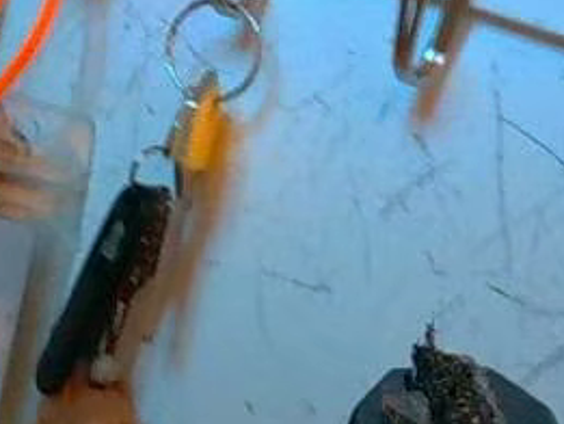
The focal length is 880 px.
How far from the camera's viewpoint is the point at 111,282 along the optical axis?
7.29 inches

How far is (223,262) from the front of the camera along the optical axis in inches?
7.29

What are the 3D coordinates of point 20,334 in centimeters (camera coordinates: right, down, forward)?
(-6.2, 2.9, 21.2)

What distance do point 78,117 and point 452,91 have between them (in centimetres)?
9.3

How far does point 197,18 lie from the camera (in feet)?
0.651

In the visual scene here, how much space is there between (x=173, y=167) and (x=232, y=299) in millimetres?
33

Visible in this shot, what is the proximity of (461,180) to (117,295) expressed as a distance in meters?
0.076

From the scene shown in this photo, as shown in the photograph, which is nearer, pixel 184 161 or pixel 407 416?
pixel 407 416

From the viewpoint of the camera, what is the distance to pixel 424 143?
0.542ft

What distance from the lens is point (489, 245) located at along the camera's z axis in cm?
15.5

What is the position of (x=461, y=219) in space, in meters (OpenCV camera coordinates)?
(0.033, 0.001, 0.159)

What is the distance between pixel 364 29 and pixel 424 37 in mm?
15

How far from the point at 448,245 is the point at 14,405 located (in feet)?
0.377

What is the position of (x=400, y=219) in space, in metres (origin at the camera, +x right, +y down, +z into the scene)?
(0.023, 0.001, 0.165)

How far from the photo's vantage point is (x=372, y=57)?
0.175 m

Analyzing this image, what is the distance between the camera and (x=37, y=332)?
0.211 meters

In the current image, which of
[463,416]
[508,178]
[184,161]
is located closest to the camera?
[463,416]

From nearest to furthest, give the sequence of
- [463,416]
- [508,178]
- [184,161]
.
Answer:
[463,416] < [508,178] < [184,161]

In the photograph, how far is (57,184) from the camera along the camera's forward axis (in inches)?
8.33

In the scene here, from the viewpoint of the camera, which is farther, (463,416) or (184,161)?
(184,161)

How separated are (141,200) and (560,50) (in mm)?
88

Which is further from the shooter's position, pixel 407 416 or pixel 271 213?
pixel 271 213

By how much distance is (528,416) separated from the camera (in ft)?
0.284
